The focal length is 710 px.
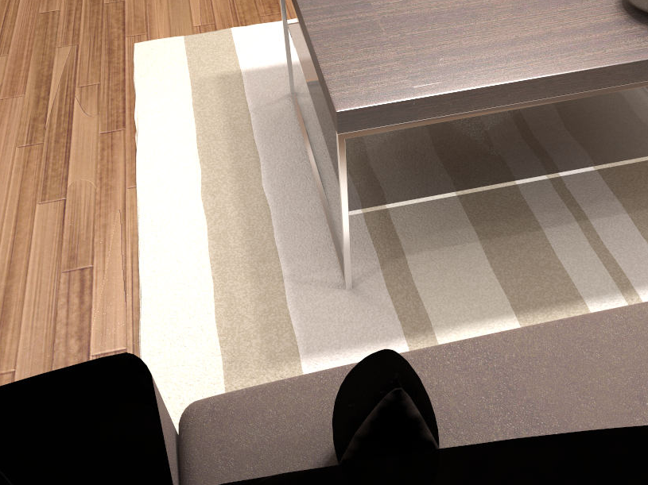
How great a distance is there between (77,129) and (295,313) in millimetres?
1059

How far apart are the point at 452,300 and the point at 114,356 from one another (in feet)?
3.34

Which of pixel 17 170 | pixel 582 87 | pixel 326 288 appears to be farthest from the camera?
pixel 17 170

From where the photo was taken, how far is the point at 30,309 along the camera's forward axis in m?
1.78

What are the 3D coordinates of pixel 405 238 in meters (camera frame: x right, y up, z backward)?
(0.22, 0.01, -1.86)

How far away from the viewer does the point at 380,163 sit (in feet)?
5.49

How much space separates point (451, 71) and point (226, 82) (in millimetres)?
1156

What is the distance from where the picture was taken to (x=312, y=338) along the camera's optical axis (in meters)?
1.67

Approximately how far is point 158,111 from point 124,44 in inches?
18.9

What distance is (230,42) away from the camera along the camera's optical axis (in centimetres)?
256

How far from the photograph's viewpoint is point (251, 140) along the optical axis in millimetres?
2169

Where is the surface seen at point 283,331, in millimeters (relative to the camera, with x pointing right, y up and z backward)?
(-96, -211, -1682)

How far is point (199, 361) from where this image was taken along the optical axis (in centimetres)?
164

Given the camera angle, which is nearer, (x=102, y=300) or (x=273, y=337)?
(x=273, y=337)

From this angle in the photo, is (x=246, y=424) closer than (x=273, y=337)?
Yes

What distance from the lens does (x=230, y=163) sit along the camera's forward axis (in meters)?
2.11

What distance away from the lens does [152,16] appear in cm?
273

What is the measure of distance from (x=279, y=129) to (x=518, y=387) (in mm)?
1441

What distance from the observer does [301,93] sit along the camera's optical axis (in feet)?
7.61

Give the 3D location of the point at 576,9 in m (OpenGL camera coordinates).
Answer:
(0.56, 0.52, -1.55)

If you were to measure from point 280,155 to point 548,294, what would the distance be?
0.88 metres

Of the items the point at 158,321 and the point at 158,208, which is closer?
the point at 158,321

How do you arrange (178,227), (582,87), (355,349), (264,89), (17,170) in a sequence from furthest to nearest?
(264,89) → (17,170) → (178,227) → (355,349) → (582,87)
